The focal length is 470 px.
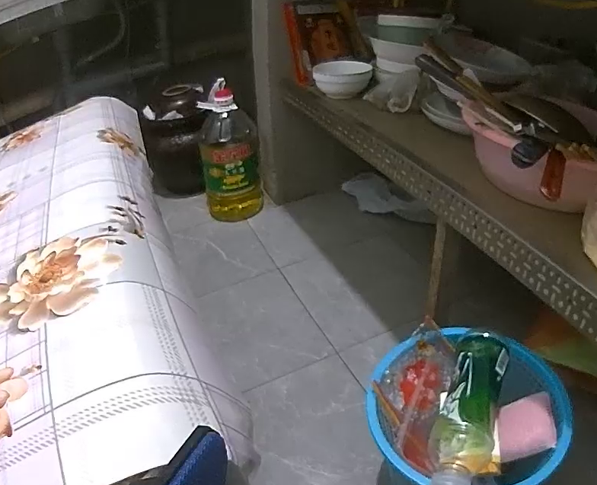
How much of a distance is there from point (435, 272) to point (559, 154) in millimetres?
344

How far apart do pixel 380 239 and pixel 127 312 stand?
87.7 cm

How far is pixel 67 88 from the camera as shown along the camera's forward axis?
1.366 metres

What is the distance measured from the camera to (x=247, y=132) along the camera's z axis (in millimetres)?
1171

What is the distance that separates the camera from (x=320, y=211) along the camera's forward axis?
1.243 m

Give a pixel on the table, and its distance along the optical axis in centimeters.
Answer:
[24, 411], 22.8 centimeters

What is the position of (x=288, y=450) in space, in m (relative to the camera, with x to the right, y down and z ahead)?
(-0.027, 0.315, 0.673)

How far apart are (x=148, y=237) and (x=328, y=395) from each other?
0.477 m

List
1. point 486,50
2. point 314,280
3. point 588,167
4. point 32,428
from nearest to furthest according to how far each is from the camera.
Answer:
point 32,428 < point 588,167 < point 486,50 < point 314,280

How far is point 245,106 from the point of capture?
124.0 cm

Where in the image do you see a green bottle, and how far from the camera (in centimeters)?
[470, 403], 42.7 centimeters

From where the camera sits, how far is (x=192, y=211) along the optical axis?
4.309 ft

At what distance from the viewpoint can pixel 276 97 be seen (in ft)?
3.659

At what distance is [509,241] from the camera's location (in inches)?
19.43

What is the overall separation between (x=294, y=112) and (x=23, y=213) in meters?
0.842

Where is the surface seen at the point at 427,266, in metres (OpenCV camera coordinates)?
(0.286, 0.051, 1.013)

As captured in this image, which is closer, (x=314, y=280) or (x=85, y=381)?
(x=85, y=381)

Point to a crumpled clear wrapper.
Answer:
(416, 381)

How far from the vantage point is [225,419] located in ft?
0.821

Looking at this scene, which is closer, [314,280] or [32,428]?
[32,428]
